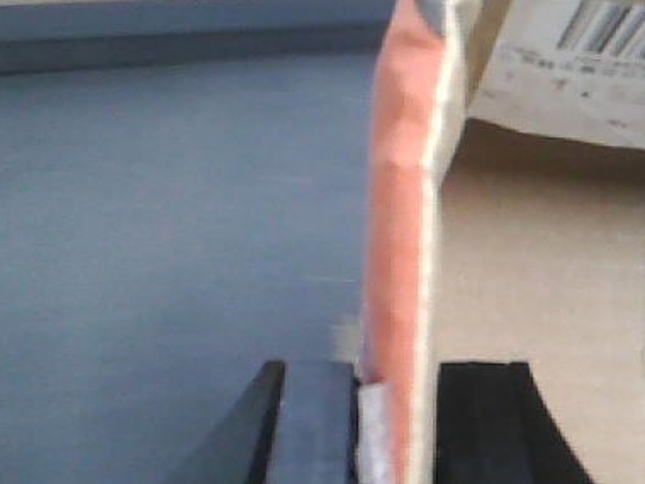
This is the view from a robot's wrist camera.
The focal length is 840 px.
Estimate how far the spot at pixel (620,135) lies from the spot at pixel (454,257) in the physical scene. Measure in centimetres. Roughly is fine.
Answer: 6
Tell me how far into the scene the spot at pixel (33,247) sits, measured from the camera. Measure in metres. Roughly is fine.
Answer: 0.66
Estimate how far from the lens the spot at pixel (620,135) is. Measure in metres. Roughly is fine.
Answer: 0.18
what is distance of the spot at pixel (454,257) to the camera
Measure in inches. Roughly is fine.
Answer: 9
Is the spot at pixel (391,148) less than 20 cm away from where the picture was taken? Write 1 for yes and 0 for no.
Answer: 1
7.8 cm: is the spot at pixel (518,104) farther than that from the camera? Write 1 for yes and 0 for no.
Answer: 1
